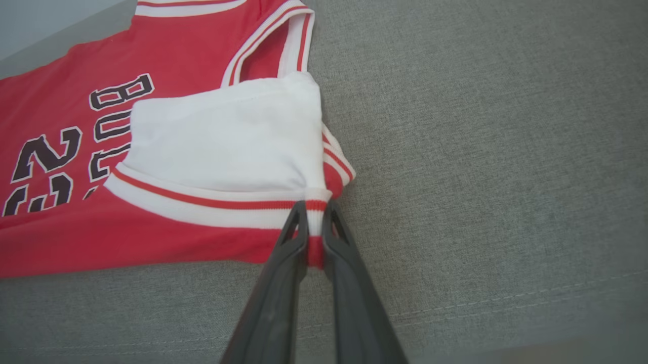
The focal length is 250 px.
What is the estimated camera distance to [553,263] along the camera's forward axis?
4.74 inches

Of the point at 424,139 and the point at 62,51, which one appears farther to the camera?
the point at 62,51

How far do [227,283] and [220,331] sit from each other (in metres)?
0.026

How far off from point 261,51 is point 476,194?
174 millimetres

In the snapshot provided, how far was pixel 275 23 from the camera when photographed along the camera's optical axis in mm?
178

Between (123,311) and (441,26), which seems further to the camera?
(441,26)

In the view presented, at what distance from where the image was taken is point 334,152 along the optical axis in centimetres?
13.4

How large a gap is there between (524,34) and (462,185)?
119 mm

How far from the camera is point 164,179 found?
0.145 metres

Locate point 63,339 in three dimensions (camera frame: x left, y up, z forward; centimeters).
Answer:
(17.5, -10.7, 15.4)

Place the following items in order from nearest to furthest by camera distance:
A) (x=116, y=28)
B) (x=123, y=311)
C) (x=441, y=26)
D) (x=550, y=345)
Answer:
1. (x=550, y=345)
2. (x=123, y=311)
3. (x=441, y=26)
4. (x=116, y=28)

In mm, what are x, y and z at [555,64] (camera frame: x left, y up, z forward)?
(-142, 71, 146)

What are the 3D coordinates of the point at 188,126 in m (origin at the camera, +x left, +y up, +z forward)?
(0.085, 0.034, 0.155)

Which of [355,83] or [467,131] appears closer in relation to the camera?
[467,131]

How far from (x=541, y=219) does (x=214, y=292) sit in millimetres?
182

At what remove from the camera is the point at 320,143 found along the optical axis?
0.130m

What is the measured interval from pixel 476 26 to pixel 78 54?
0.355m

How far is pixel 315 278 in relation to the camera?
13.7 centimetres

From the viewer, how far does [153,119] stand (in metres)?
0.165

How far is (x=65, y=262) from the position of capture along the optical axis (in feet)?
0.488

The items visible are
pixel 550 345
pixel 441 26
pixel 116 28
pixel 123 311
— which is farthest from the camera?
pixel 116 28

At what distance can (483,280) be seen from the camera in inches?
4.87

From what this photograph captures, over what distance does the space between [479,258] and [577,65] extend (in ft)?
0.441
